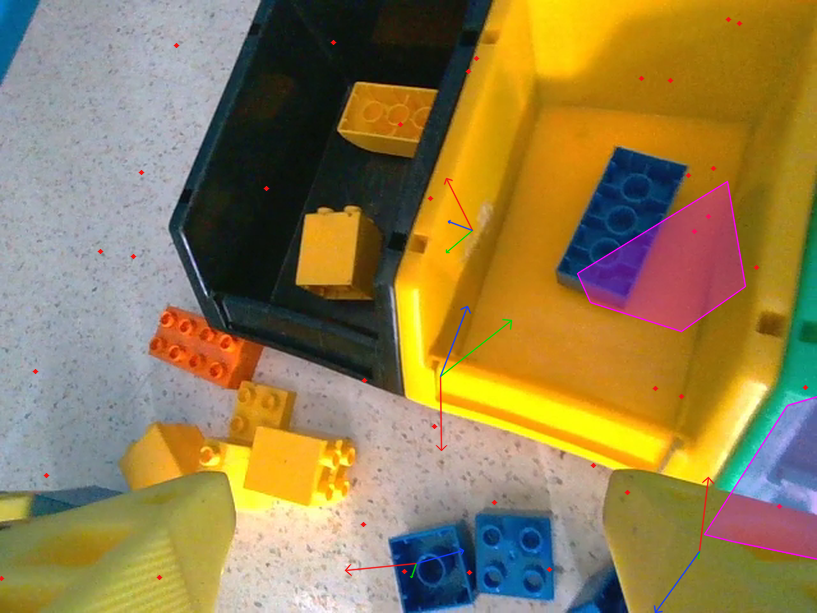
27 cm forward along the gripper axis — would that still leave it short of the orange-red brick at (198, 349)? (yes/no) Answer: No.
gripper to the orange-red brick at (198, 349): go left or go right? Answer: Left.
